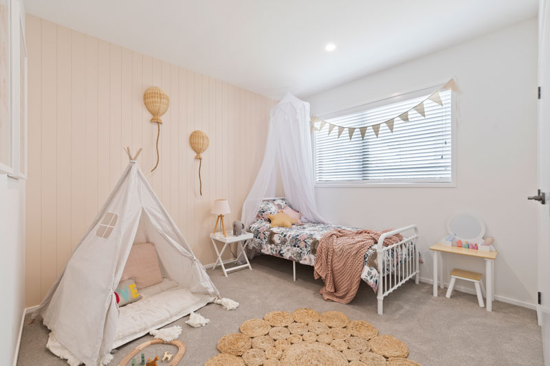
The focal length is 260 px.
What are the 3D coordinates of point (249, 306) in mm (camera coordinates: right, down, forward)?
(-248, 1225, 2594)

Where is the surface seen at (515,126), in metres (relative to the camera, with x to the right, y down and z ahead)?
(2.42, -0.57, 2.64)

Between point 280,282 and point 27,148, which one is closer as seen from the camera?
point 27,148

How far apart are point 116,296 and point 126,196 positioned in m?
0.92

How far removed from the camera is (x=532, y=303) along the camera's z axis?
2.53 meters

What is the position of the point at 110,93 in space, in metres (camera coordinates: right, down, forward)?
(-1.85, -1.00, 2.95)

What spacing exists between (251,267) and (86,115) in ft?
9.06

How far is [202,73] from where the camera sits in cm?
376

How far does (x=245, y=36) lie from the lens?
285 centimetres

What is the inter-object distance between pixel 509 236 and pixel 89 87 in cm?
465

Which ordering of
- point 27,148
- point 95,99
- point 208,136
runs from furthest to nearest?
point 208,136, point 95,99, point 27,148

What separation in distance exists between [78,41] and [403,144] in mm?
3964

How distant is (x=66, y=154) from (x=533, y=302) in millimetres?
4842

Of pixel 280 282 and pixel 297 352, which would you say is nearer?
pixel 297 352

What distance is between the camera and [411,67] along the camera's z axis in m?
3.41

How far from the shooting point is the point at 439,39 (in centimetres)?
292

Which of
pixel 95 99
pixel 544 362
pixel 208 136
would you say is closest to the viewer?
pixel 544 362

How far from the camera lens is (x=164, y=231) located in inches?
103

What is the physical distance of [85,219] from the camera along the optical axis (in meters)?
2.78

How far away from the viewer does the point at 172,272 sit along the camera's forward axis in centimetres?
294

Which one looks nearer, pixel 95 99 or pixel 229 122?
pixel 95 99

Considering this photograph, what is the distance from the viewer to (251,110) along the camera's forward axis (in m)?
4.45

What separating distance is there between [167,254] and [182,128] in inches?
65.9
